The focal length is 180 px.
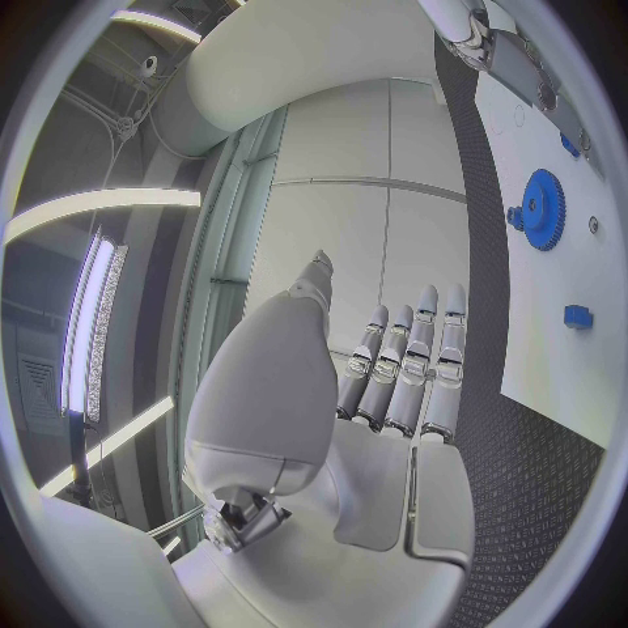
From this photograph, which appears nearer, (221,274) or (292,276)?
(292,276)

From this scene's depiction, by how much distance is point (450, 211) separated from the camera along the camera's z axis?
76.2 cm

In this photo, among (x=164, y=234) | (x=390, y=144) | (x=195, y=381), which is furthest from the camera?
(x=195, y=381)

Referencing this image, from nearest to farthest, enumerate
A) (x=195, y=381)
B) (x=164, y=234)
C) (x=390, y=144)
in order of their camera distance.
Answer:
(x=390, y=144)
(x=164, y=234)
(x=195, y=381)

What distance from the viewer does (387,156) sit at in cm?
89.4

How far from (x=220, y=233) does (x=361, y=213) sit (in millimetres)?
1598

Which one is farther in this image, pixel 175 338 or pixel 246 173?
pixel 246 173

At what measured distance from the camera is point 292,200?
1135mm

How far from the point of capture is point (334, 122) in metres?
1.04

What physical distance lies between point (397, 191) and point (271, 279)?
35.60 inches

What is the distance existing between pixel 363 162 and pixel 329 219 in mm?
387

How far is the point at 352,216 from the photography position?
97.2cm

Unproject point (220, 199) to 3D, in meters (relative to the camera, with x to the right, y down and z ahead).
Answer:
(-1.076, -1.042, 1.633)

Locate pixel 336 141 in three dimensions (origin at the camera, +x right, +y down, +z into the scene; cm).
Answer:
(13.6, -99.7, 102.7)

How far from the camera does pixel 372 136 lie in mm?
934

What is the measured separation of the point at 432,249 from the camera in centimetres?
80.1

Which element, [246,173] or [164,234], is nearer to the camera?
[164,234]

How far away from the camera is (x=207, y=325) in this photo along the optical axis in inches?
70.29

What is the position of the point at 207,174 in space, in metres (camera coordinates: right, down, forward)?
(-1.207, -1.249, 1.486)

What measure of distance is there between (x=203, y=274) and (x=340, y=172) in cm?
156.7

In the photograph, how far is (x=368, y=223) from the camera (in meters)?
0.94

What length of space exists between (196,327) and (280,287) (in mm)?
1234

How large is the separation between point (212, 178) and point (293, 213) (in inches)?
45.64
